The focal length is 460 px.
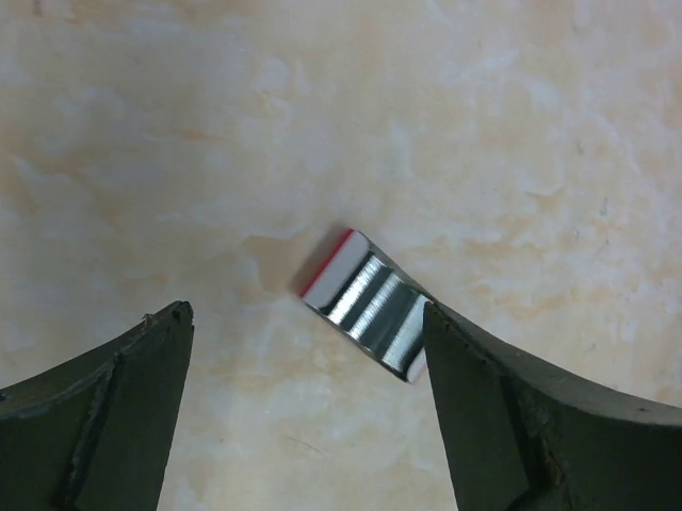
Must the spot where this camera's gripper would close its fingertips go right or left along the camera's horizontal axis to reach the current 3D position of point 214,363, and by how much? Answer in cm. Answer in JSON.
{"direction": "left", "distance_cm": 4.2}

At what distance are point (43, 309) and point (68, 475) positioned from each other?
119 mm

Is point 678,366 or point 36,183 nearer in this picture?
point 36,183

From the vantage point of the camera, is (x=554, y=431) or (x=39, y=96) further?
(x=39, y=96)

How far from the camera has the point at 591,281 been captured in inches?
10.67

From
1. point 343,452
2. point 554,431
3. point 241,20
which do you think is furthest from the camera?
point 343,452

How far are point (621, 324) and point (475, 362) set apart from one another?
0.223 meters

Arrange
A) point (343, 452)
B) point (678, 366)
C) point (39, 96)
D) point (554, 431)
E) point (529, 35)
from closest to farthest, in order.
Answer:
point (554, 431) → point (39, 96) → point (343, 452) → point (529, 35) → point (678, 366)

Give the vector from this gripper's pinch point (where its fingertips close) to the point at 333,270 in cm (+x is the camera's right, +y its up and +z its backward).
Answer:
(0.7, 1.3, -5.6)

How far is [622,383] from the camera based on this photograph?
0.939 feet

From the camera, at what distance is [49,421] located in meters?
0.064

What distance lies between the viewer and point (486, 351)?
10.4cm

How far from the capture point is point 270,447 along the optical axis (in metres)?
0.203

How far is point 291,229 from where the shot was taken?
200mm

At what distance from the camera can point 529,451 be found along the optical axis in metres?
0.082

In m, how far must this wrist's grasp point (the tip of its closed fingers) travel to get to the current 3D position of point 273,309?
0.054

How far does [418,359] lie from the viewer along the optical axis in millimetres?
222

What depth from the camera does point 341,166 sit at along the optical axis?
0.207 meters

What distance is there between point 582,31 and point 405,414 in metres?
0.224

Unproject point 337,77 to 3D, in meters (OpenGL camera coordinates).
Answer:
(-0.002, 0.079, -0.204)

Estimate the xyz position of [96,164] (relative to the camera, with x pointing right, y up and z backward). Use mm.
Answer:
(-94, 35, -169)

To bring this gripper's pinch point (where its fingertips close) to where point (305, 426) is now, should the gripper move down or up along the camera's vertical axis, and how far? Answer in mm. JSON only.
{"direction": "down", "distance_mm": 59}

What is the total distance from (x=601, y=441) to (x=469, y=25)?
217 mm

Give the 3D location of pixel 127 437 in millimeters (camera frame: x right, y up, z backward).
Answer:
(-44, -38, -92)

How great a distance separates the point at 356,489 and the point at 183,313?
0.139 m

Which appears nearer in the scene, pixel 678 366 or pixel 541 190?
pixel 541 190
